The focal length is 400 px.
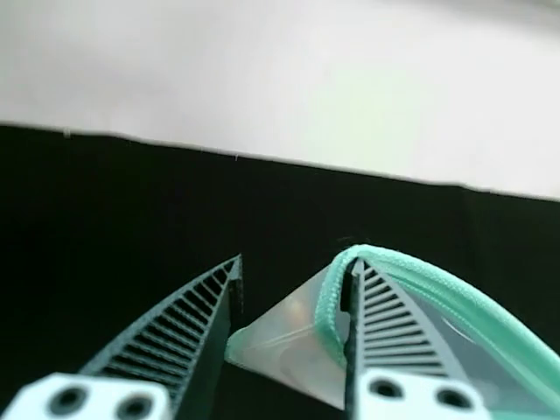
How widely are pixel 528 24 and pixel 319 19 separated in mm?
268

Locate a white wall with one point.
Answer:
(280, 79)

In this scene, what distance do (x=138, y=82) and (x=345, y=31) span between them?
8.97 inches

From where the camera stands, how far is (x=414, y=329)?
3.67 inches

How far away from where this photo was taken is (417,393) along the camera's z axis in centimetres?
7.3

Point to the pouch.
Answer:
[294, 337]

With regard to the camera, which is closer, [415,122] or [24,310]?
[24,310]

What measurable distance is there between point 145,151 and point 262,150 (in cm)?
12.1

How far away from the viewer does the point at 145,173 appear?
1.263 feet

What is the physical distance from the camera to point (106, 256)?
13.35 inches

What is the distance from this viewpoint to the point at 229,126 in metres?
0.430

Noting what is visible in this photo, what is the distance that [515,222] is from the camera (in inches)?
18.07

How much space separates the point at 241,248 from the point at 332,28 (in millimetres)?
258

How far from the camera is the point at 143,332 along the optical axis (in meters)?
0.095

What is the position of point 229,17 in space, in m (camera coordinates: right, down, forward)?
(-0.043, -0.193, 0.411)

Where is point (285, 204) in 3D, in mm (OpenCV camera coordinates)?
(15, -1, 401)

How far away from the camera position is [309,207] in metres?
0.406

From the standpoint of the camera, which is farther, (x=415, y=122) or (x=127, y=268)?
(x=415, y=122)

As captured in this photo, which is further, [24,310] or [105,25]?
[105,25]
